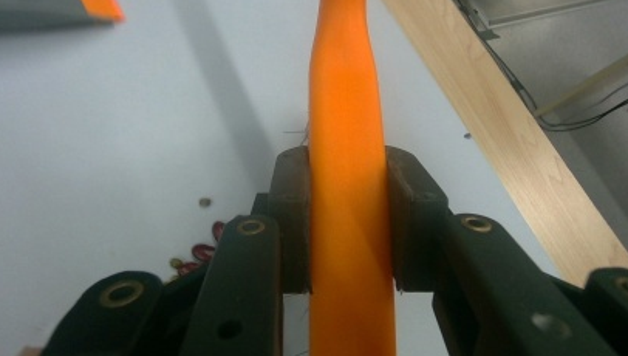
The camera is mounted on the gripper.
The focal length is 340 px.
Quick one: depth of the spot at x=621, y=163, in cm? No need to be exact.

135 cm

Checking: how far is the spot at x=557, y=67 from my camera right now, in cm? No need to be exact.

152 cm

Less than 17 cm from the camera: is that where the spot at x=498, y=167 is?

No

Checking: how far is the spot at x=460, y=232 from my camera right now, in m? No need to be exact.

0.07 m

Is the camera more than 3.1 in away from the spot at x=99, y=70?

Yes

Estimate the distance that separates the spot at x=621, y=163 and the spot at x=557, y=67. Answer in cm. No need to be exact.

50 cm

